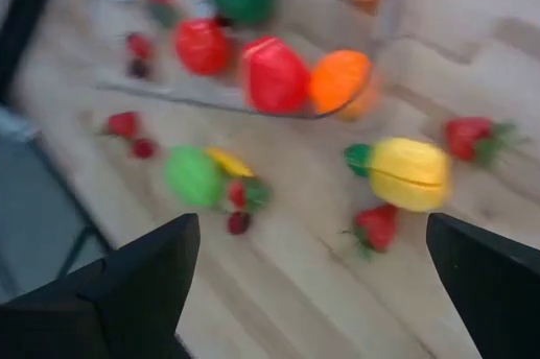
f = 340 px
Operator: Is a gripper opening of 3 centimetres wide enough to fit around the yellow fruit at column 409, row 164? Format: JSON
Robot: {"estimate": false}
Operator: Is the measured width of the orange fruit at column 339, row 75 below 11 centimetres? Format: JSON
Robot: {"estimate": true}
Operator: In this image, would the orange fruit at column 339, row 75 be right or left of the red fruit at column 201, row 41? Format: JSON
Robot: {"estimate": "right"}
